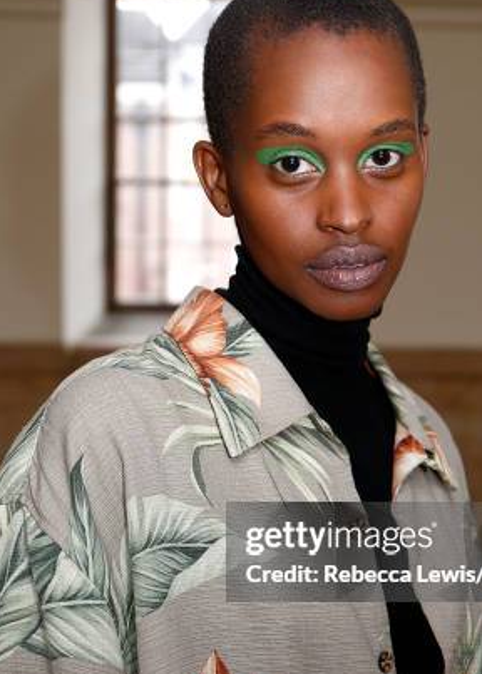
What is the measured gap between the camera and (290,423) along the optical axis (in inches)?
43.8

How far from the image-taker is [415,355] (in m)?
5.46

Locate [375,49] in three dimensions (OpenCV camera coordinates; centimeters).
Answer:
(10, -22, 106)

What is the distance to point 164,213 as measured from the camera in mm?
6217

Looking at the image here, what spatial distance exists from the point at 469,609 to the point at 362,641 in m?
0.18

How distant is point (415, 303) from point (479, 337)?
293 millimetres

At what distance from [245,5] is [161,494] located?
38 centimetres

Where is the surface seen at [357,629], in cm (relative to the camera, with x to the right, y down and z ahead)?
(9, 23, 106)

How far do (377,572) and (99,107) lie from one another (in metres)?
5.03

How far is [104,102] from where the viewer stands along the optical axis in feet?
19.9

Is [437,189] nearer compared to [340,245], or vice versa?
[340,245]

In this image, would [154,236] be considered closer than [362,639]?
No

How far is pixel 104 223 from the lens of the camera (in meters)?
6.09

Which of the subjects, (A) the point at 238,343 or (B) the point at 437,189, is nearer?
(A) the point at 238,343

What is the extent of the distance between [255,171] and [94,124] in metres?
4.92

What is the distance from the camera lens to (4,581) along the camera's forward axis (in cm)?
104

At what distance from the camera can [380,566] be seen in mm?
1138

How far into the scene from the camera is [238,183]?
1.11m

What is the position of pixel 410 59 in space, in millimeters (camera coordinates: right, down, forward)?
(134, -219, 1093)

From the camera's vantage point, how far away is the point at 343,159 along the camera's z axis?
3.47 ft

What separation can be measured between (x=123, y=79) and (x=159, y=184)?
48cm
